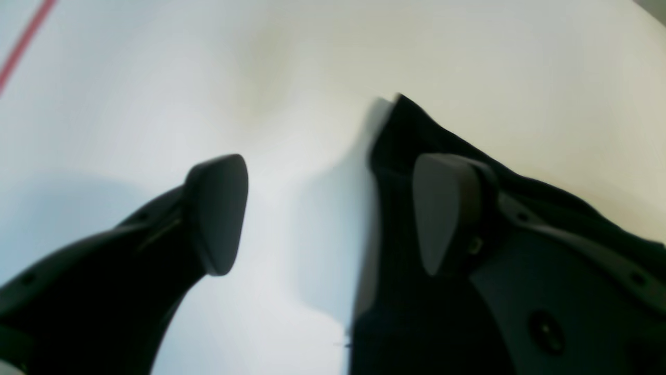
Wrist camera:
Question: Is it the spot at [56, 78] or the spot at [278, 343] that's closer to the camera?
Answer: The spot at [278, 343].

Question: please estimate depth for the bare table near [129, 77]
I need it in centimetres.
Answer: Approximately 19.1 centimetres.

Question: Measure how far the spot at [45, 161] and the bare table near [129, 77] are from each other. I need it in centimetres.
Answer: Approximately 7.2 centimetres.

Question: camera to the spot at [45, 161] distance pls
I need it in centimetres.
Answer: Approximately 16.4 centimetres.

Question: Which of these is closer to the viewer: the spot at [102, 61] or the spot at [323, 16]?
Answer: The spot at [102, 61].

Question: Report the depth value at the spot at [496, 26]. I need it in centimetres.
Answer: Approximately 27.3 centimetres.

Question: How far would I have to move to get from the spot at [56, 78] to the spot at [337, 42] in a straight line? I need it in centimetres.
Answer: Approximately 19.8 centimetres.

